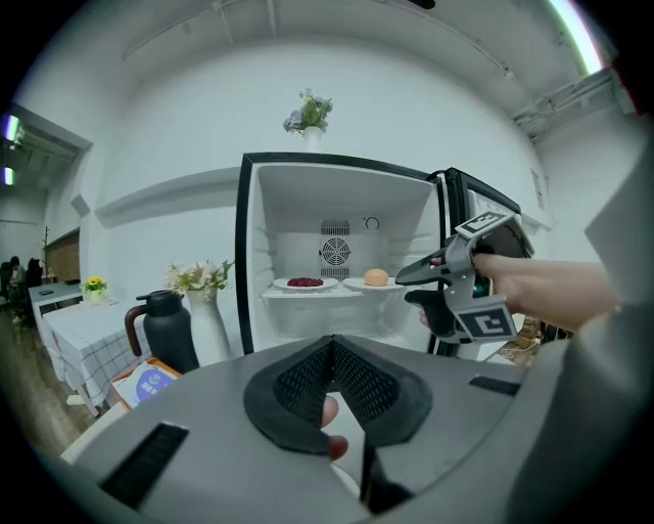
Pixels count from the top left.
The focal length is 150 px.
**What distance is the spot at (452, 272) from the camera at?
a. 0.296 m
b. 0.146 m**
b

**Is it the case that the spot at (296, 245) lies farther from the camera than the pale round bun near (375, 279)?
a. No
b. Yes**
b

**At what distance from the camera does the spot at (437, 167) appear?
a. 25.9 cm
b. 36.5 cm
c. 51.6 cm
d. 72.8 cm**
d

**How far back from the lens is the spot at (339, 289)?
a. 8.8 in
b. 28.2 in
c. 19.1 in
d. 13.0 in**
d

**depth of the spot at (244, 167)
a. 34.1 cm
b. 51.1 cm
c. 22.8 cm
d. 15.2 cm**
c

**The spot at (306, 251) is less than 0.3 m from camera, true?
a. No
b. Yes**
a

